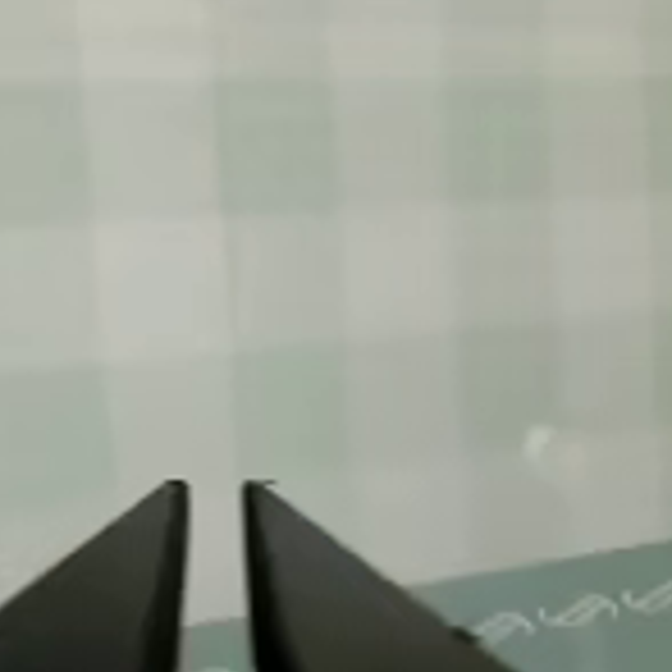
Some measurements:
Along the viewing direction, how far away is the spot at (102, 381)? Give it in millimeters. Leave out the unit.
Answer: 318
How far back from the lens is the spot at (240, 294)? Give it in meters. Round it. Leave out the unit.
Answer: 0.34
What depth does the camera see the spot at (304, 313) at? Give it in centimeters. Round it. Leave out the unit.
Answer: 34
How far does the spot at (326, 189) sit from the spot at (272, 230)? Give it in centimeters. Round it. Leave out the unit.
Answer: 2
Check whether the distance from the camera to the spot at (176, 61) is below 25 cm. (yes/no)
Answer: No
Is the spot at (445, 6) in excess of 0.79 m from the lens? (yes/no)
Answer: No
